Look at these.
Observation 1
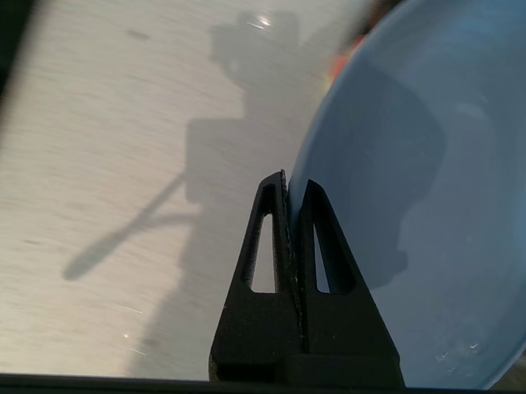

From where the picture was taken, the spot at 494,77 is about seventeen centimetres away.
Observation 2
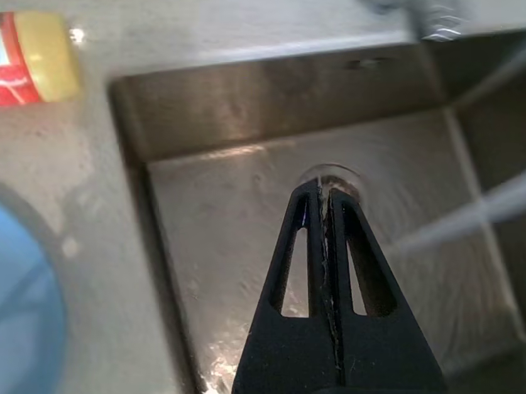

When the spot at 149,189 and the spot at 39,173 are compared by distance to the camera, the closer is the spot at 39,173.
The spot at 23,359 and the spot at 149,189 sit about thirty centimetres from each other.
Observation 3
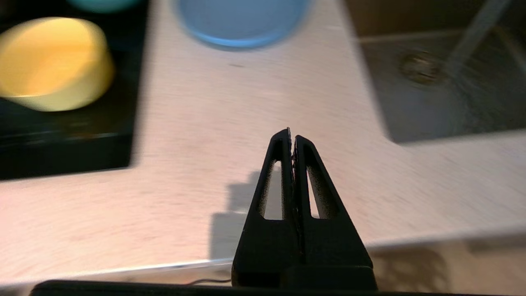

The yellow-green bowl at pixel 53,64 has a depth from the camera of thirty-four centimetres.
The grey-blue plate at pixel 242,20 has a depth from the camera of thirty-eight centimetres.
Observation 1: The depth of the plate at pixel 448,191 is nineteen centimetres.
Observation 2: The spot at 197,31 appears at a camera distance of thirty-four centimetres.
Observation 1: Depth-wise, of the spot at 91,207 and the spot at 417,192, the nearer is the spot at 417,192.
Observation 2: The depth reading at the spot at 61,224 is twenty-eight centimetres.
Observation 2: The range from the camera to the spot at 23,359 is twenty-five centimetres.
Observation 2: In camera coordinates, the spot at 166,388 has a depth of twenty-seven centimetres.
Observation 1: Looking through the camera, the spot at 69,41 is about twenty-five centimetres away.
